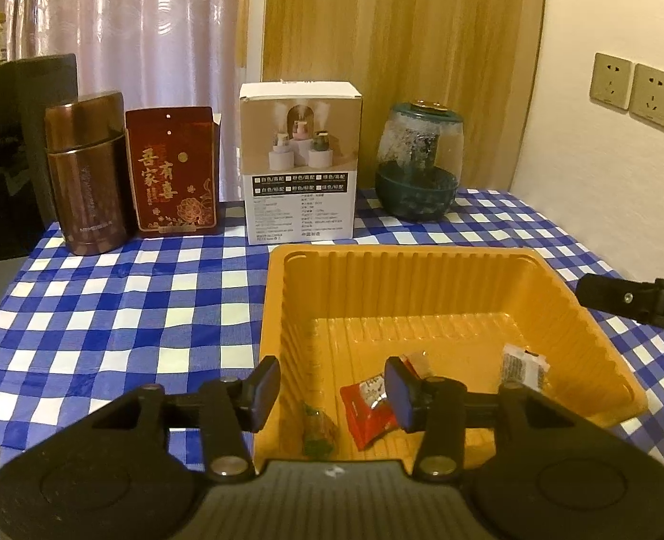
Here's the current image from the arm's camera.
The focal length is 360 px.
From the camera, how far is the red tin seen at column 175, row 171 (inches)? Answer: About 15.0 in from the camera.
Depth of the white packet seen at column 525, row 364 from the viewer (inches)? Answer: Depth: 10.3 in.
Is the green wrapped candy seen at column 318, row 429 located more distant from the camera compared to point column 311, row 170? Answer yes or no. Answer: No
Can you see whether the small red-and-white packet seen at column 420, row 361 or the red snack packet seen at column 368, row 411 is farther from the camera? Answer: Farther: the small red-and-white packet
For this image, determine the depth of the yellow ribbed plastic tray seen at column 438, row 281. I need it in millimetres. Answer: Roughly 329 mm.
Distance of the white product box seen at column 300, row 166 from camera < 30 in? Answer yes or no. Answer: Yes
